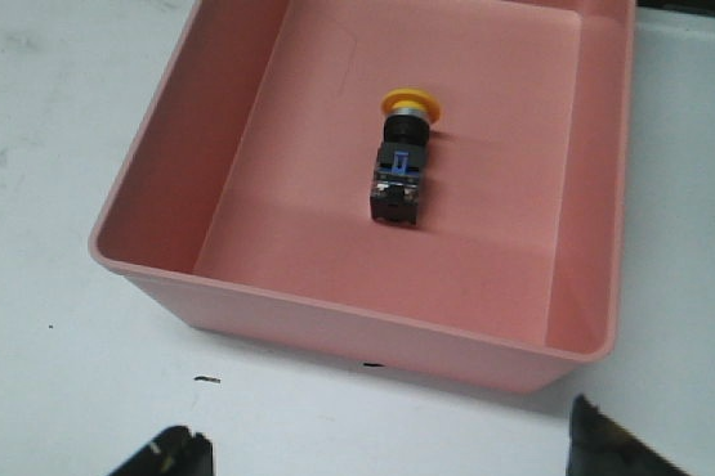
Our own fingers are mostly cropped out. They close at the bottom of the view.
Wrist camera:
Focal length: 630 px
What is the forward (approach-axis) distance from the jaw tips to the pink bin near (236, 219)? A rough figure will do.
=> Around 30 cm to go.
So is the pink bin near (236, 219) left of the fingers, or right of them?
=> From what I can see, left.
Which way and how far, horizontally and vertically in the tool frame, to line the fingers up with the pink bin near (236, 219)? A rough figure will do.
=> It's 9 cm to the left and 3 cm down in the gripper's frame.
